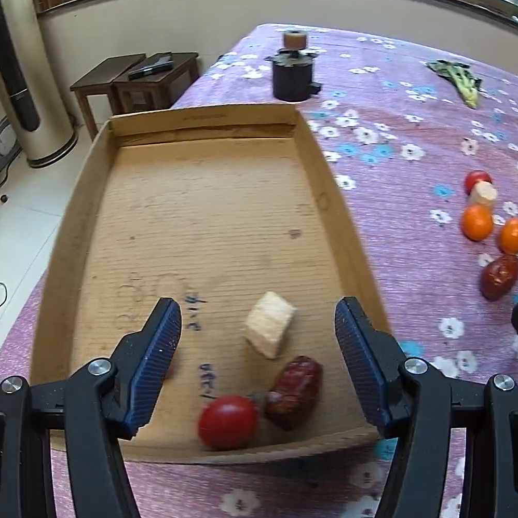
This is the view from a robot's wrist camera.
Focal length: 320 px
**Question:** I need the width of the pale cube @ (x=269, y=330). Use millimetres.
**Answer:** 25 millimetres

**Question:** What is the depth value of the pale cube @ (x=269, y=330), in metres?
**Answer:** 0.170 metres

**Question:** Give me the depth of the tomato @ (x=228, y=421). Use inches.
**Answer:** 5.4 inches

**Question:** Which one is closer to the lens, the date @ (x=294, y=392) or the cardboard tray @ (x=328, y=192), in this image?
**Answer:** The date

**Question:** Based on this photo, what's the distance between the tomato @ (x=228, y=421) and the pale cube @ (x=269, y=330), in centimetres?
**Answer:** 5.5 centimetres

